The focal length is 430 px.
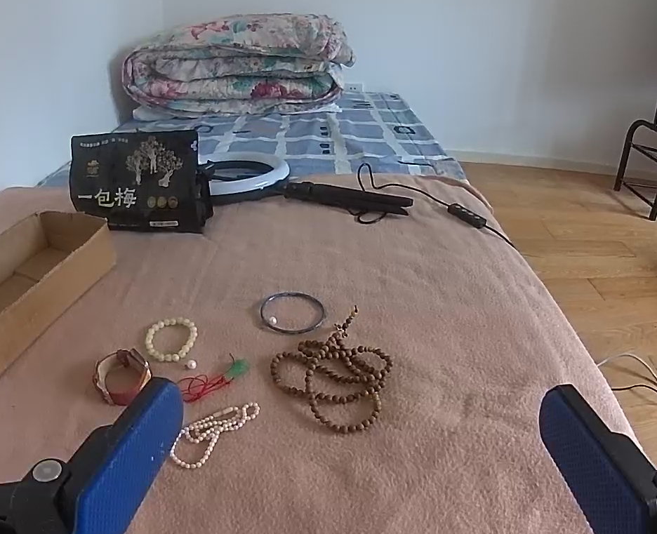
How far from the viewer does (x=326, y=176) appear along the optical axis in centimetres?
79.8

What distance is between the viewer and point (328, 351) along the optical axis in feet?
1.381

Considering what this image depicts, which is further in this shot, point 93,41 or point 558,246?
point 558,246

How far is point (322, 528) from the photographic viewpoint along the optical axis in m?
0.266

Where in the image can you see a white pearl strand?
[214,431]

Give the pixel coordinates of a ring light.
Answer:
(249, 175)

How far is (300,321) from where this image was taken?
0.459 m

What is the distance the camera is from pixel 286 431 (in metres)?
0.341

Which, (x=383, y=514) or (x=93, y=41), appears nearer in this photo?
(x=383, y=514)

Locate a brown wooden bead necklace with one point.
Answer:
(337, 379)

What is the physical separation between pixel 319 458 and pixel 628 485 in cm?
28.9

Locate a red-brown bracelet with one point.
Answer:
(123,375)

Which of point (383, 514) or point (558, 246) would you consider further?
point (558, 246)

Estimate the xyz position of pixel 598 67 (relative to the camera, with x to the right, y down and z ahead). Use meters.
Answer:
(1.276, -0.956, 1.606)

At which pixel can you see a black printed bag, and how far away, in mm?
[137,186], 606 mm

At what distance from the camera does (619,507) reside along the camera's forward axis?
0.199 feet

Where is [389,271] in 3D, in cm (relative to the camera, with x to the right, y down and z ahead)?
(7.7, 0.6, 54.1)

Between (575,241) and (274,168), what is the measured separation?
1.059 metres

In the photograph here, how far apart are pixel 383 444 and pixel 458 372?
0.113 m

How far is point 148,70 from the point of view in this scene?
1.198 meters

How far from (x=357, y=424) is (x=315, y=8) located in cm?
167.7

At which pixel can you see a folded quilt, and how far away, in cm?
[239, 63], 123.0 cm

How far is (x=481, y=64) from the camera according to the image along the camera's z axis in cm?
165.4
